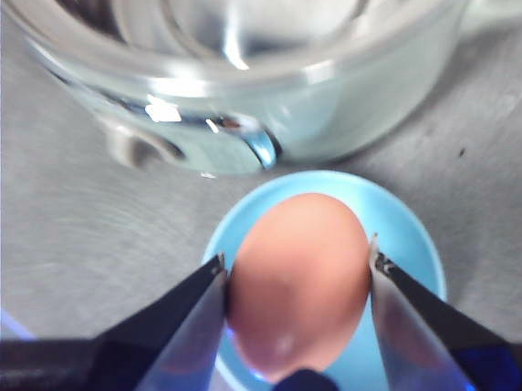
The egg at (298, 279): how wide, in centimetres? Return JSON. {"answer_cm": 4.0}
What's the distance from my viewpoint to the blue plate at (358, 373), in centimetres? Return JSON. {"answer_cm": 21.5}
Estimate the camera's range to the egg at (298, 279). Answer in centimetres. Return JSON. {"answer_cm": 11.2}
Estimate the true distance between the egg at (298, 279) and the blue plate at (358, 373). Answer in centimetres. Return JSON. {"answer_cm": 13.0}
